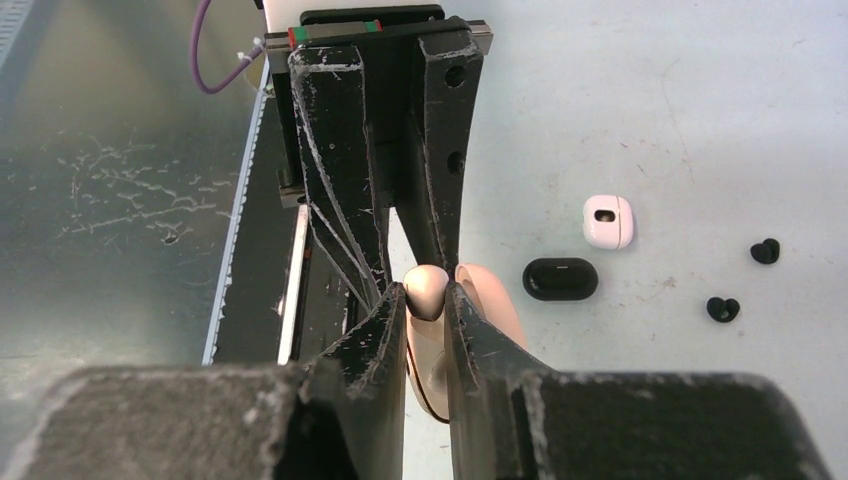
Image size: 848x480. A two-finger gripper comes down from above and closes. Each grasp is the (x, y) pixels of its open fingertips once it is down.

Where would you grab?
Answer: [[569, 222], [638, 230]]

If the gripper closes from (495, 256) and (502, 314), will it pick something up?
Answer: No

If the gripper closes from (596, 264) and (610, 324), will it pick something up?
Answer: No

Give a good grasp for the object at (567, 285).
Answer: [[554, 251], [560, 312]]

